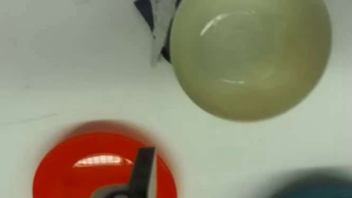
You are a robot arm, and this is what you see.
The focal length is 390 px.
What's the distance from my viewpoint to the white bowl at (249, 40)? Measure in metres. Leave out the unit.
0.223
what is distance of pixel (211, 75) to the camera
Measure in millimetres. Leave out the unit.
223
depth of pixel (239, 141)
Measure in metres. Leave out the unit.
0.254
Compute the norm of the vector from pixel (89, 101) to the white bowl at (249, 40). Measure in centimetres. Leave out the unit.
10.8
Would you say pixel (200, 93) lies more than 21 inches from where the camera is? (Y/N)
N.
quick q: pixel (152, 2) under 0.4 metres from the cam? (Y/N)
Y.
